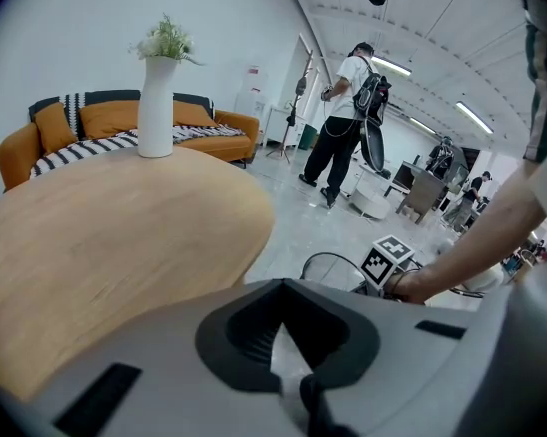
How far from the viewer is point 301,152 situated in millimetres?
3251

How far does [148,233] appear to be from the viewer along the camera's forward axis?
0.494ft

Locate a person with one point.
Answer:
(344, 121)

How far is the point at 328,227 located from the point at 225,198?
0.97 meters

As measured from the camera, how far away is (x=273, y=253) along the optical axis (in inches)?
29.83

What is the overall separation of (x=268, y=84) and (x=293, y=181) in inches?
67.75

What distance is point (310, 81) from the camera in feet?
10.07

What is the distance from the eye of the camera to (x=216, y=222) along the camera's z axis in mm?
199

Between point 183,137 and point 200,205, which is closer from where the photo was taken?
point 200,205

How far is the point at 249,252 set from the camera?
176 millimetres

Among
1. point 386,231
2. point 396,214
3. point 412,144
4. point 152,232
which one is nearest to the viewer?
point 152,232

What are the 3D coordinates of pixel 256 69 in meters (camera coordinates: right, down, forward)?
(-0.216, -1.741, 1.295)

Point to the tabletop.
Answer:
(90, 243)

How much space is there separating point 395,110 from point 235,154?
18.046 feet

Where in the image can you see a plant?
[156,102]

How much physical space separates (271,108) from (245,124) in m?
1.51

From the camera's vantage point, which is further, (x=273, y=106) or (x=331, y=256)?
(x=273, y=106)

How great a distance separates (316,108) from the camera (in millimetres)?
3965

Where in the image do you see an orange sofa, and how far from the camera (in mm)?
(209, 121), 1088 mm

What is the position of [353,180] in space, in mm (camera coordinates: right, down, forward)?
(1486, -696, 2532)

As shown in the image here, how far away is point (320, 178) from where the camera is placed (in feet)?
6.61
